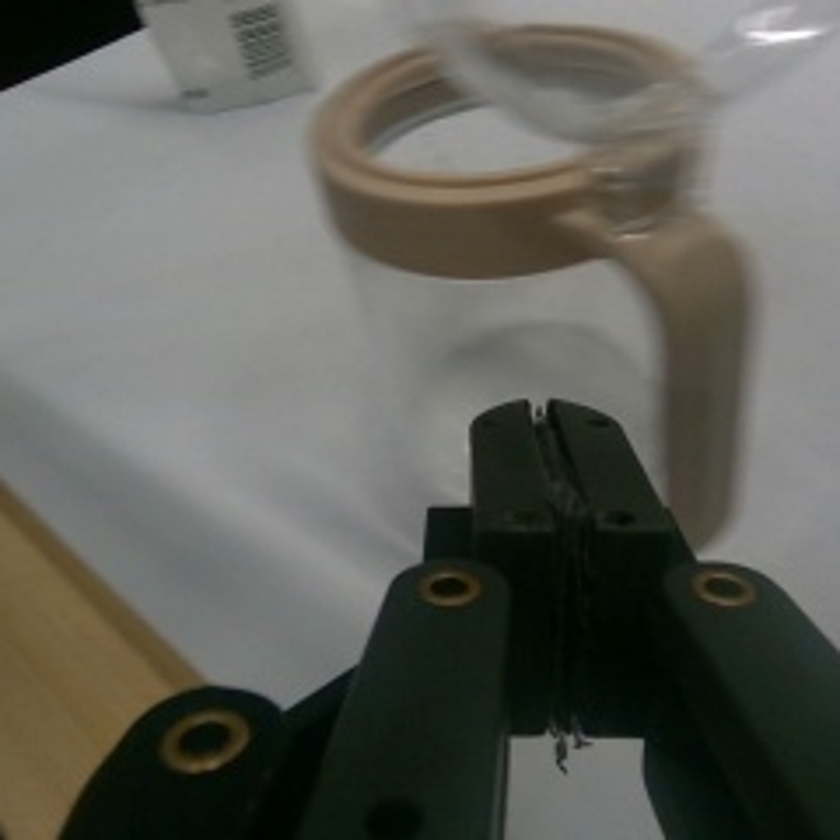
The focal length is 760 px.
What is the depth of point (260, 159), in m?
0.353
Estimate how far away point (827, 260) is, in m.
0.247
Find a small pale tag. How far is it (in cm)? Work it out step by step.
Location: (232, 43)
Opposite edges: (166, 56), (306, 56)
Size in the image = 306 - 166 = 140 px
True size ≈ 7.2 cm
Distance from the camera = focal length × true size / size in the image = 760 × 7.2 / 140 = 39.1 cm
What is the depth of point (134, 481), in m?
0.222
